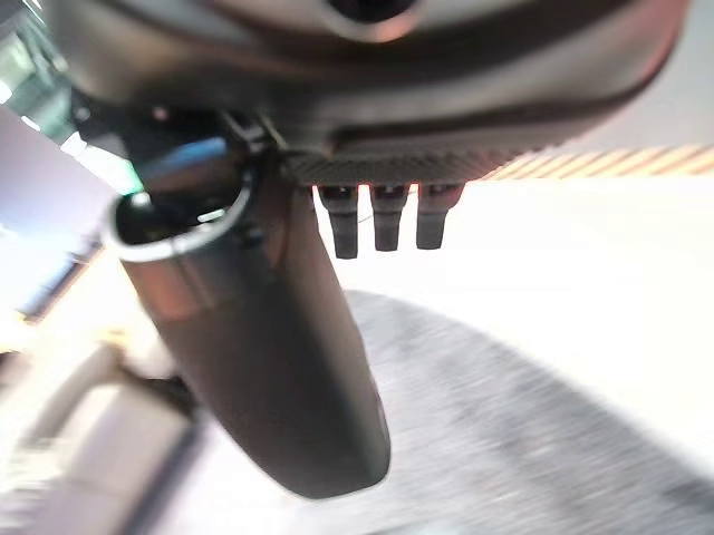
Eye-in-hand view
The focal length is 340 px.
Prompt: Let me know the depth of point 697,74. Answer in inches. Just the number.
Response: 21.0

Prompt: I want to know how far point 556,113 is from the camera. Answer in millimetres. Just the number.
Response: 51

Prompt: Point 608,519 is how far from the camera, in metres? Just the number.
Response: 0.301

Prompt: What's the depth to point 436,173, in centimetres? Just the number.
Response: 7.0

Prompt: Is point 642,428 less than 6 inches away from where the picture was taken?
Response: Nope.

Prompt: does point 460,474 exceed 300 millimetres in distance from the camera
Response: Yep.

